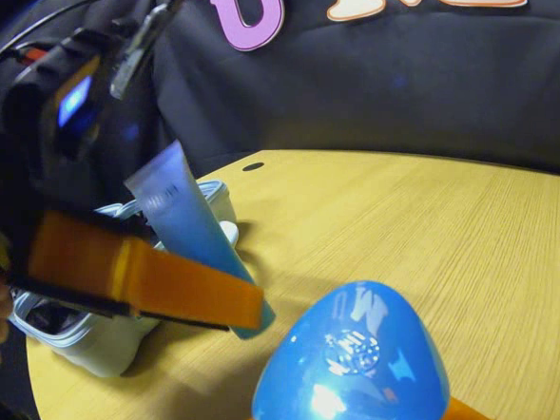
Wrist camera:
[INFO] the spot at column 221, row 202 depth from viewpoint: 42.6cm
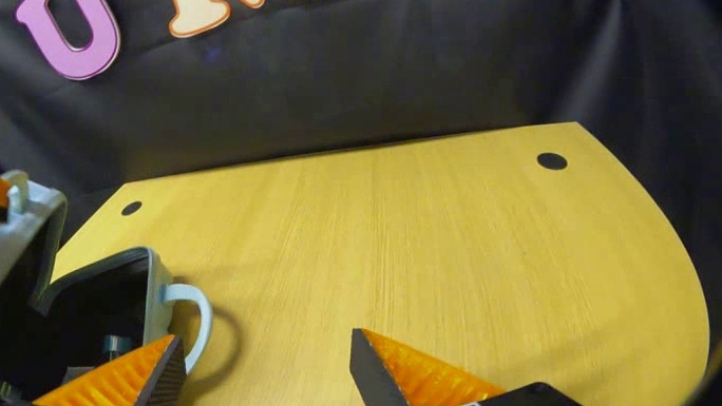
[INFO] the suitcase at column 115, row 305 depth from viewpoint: 38.1cm
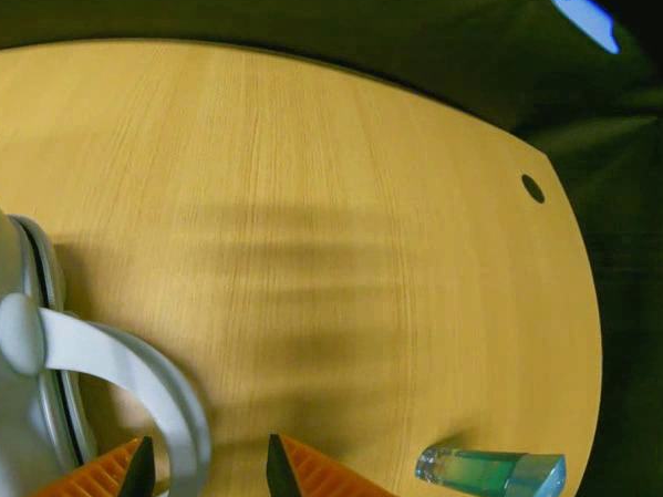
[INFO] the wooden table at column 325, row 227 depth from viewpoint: 30.8cm
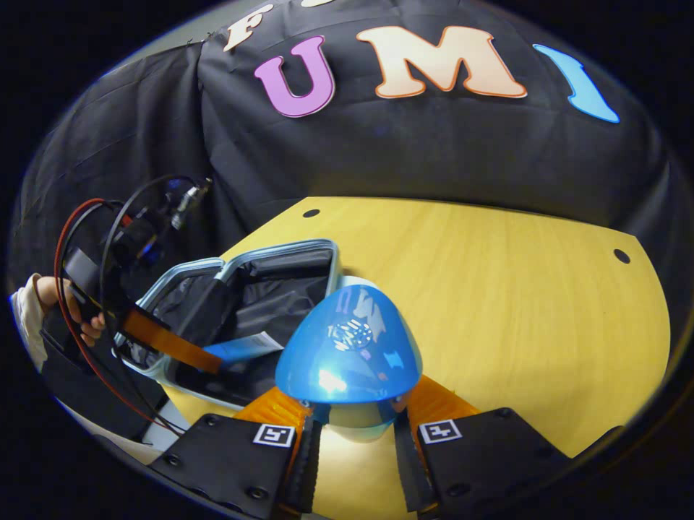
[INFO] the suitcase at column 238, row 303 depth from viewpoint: 39.5cm
